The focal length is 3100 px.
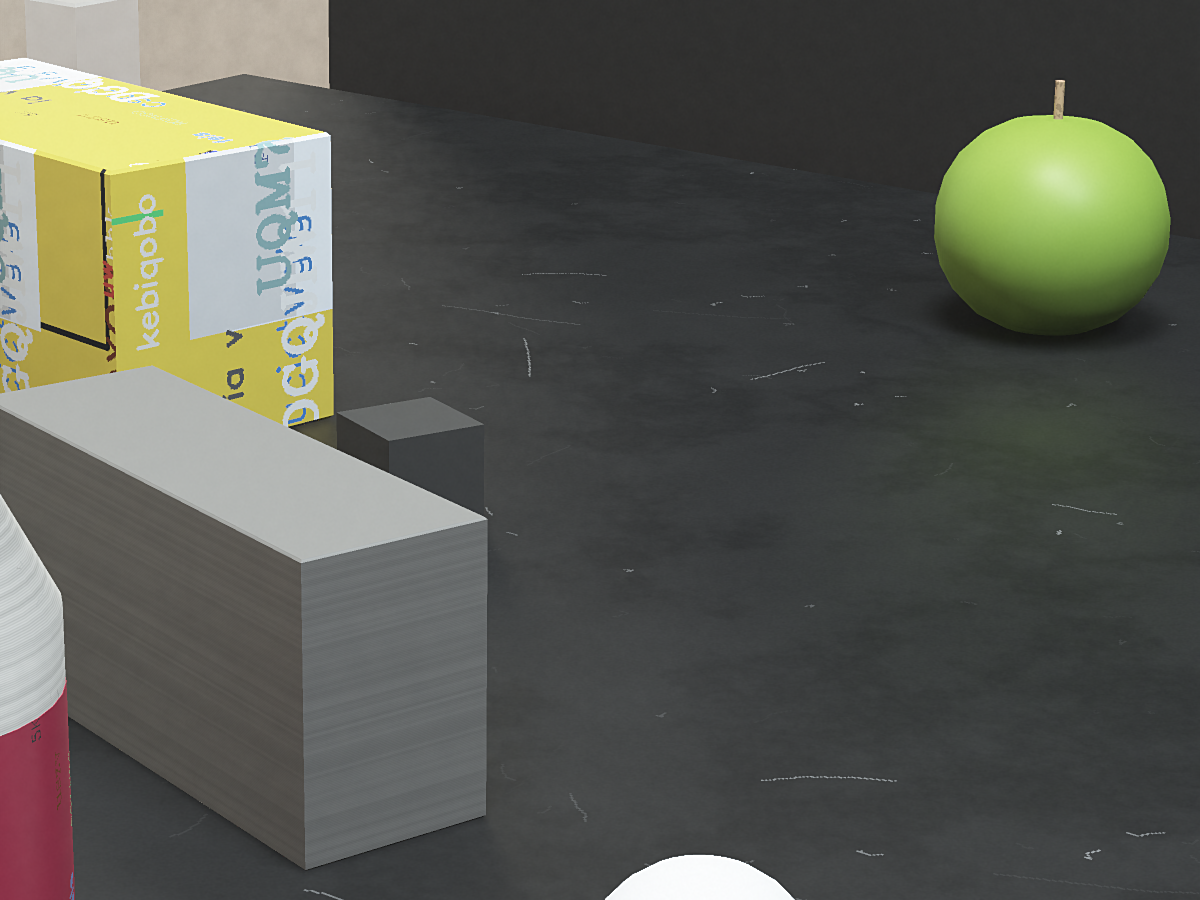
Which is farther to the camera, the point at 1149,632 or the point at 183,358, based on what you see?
the point at 183,358

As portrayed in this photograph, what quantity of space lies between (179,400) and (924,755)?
0.15 m

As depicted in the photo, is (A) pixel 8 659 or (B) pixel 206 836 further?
(B) pixel 206 836

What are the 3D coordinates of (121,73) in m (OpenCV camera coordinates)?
(-0.603, -0.474, 3.901)

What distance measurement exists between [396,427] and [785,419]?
0.13 meters

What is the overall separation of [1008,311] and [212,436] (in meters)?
0.32

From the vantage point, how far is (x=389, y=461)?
2.166ft

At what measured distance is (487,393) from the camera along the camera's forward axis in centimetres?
77.4

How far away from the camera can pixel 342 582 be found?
50.2 cm

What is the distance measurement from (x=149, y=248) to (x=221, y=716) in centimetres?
20.0

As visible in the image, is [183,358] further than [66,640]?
Yes

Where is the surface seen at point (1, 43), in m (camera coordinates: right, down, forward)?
(-0.817, -0.555, 4.227)

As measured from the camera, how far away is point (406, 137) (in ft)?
3.48

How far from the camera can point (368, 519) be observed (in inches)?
20.29

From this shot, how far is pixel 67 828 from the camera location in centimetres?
41.6

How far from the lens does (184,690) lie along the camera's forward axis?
535mm

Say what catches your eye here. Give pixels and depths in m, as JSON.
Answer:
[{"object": "box", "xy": [163, 242], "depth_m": 0.703}]

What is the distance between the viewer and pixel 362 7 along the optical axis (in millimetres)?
1200
